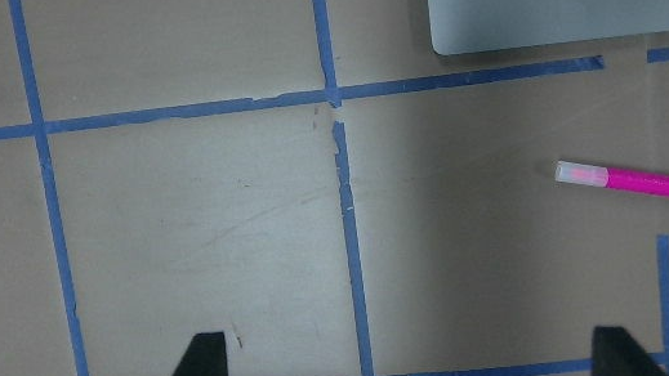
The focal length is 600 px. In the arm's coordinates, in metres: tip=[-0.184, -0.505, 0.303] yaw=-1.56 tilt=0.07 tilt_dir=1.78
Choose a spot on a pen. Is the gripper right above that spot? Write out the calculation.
Pen: at (646, 184)
Where the gripper would land: (401, 154)
Gap right in the image ~ 0.184 m
Gap up in the image ~ -0.022 m
Image right, in the arm's axes = (cos(yaw), sin(yaw)) = (cos(-1.56), sin(-1.56)) = (0.011, -1.000)
Image up, in the arm's axes = (-sin(yaw), cos(yaw)) = (1.000, 0.011)
Move = gap right * image right + gap up * image up = 0.184 * (0.011, -1.000) + (-0.022) * (1.000, 0.011) = (-0.020, -0.184) m
Target = tip + move = (-0.184, -0.505) + (-0.020, -0.184) = (-0.204, -0.689) m
Length of the move = sqrt((-0.020)**2 + (-0.184)**2) = 0.185 m
Lined up (within 0.02 m)? 0.185 >= 0.02, so no
